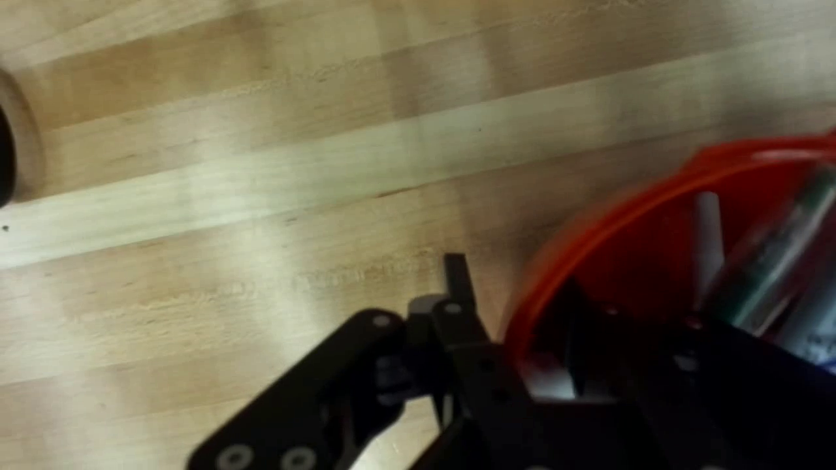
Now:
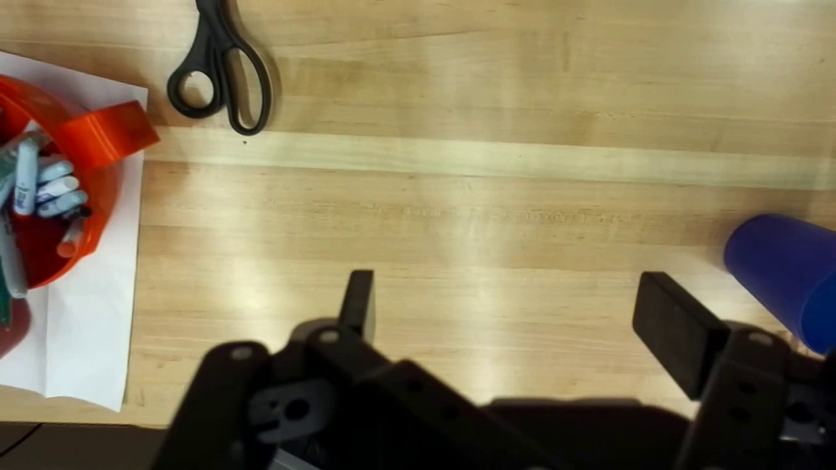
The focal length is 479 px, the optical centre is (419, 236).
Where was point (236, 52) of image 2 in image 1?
out of view
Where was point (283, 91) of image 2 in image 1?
[39, 125]
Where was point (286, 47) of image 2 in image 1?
[25, 49]
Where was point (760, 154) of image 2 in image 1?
out of view
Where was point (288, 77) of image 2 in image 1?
[41, 99]
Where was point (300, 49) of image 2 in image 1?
[45, 48]
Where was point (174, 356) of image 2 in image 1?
out of view
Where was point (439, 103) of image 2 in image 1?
[299, 72]
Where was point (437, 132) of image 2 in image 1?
[311, 126]
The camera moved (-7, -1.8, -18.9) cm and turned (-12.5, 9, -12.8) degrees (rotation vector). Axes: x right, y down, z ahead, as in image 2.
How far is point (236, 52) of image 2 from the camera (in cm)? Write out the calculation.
Same point in image 1: out of view, so can't triangulate
Depth by eye ≈ 33.3 cm
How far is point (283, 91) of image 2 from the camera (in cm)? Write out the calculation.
Same point in image 1: (39, 125)
Lens distortion: small
Without the rotation = (39, 125) rotated by (12.5, -9, 12.8) degrees = (-98, -141)
Shift in x = -98 - 283 = -381 px
Pixels from centre = -98 - 419 = -517 px
Depth = (focal length * move right - pixels from centre * move ahead) / shift = (479 * (-7) - (-517) * (-18.9)) / (-381) = (-3353 - 9771.3) / (-381) = -13124.3 / (-381) = 34.4 cm
